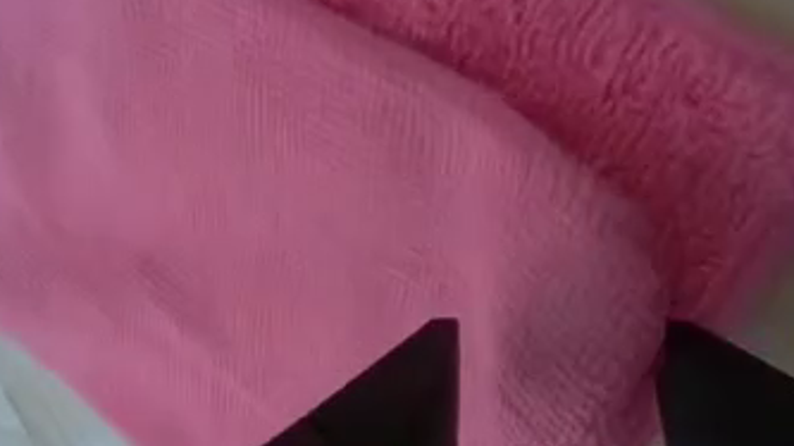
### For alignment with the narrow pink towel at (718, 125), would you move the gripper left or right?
For the narrow pink towel at (718, 125), it's right.

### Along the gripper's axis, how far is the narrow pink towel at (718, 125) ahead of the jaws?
That'd be 0.5 centimeters.

